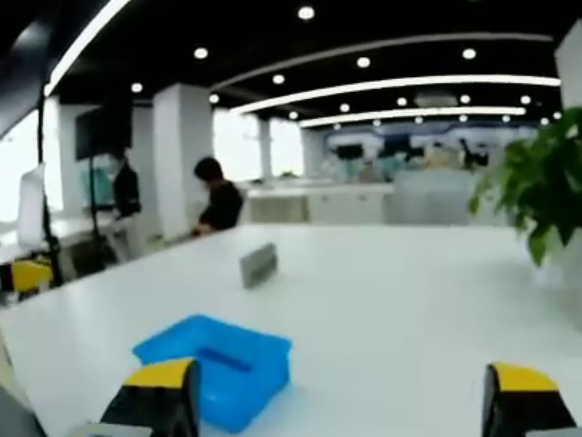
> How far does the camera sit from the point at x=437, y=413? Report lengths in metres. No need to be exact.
About 0.23 m from the camera.
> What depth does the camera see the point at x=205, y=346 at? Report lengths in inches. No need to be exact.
The depth is 15 in.
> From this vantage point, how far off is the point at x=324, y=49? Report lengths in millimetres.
The point at x=324, y=49 sits about 3432 mm away.
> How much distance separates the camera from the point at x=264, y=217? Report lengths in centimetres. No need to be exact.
I'd estimate 352 cm.
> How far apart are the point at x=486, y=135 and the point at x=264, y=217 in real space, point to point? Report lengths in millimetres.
Best guess: 3632 mm.
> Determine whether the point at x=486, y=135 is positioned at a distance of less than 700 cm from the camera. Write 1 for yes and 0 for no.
1
